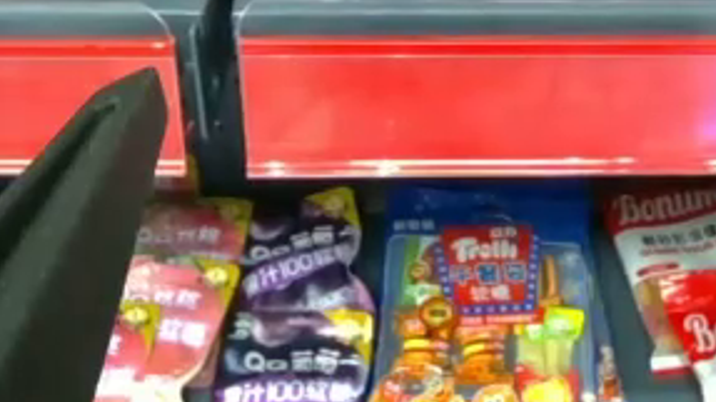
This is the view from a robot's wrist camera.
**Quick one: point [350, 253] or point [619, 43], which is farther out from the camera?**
point [350, 253]

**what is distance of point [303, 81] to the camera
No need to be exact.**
0.19 m

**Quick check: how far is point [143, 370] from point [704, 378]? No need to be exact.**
0.32 m

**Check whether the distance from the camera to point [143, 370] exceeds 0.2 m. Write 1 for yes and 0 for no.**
1

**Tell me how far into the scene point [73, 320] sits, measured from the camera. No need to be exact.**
0.09 m

